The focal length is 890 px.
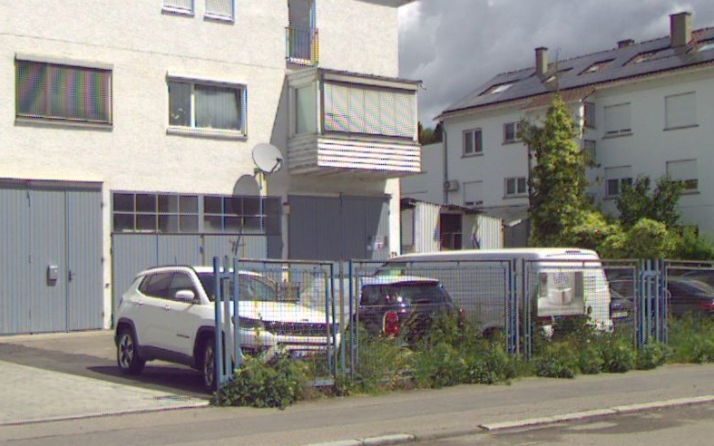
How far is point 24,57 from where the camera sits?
20.2 meters

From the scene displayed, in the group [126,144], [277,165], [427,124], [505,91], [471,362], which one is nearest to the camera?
[471,362]

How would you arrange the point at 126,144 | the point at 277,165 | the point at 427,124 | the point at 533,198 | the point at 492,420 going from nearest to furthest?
the point at 492,420
the point at 126,144
the point at 277,165
the point at 533,198
the point at 427,124

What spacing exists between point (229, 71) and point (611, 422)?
16.6 m

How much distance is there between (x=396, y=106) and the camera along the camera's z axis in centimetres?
2585

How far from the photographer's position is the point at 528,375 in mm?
11798

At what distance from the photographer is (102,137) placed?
21.1m

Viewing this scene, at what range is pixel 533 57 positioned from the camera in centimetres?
5156

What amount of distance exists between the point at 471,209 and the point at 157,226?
23.2 meters

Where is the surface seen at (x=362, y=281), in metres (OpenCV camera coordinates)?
(0.04, 0.68, 11.06)

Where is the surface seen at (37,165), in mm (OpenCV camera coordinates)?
(-7412, -1300, 19918)

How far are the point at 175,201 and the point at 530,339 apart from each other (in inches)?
498

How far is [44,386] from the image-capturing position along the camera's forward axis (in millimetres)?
9971

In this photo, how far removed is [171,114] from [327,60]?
5.29m

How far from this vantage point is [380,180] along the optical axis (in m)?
27.2

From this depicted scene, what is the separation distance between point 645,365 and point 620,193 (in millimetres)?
27974

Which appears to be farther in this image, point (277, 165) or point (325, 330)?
point (277, 165)

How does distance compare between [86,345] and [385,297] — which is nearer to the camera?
[385,297]

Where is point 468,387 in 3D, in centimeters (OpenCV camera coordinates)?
(125, 183, 1073)

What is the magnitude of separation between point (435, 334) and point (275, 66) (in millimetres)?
14344

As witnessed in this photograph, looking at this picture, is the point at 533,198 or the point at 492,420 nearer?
the point at 492,420

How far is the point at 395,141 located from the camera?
25783mm

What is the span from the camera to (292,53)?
25093mm
